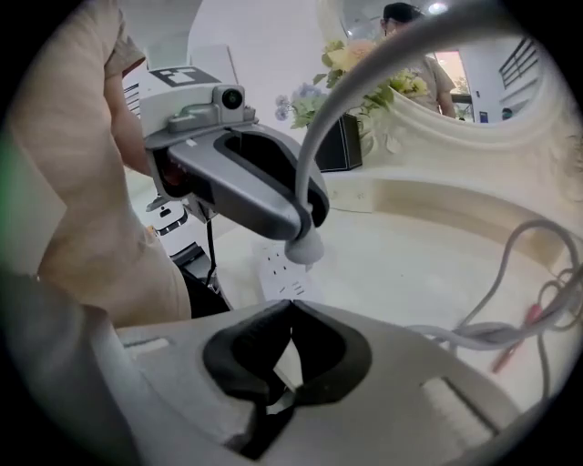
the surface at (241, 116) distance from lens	4.4 in
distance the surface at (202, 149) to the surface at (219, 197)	1.8 in
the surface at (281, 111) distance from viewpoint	13.8 in
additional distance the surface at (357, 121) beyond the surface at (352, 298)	4.7 in
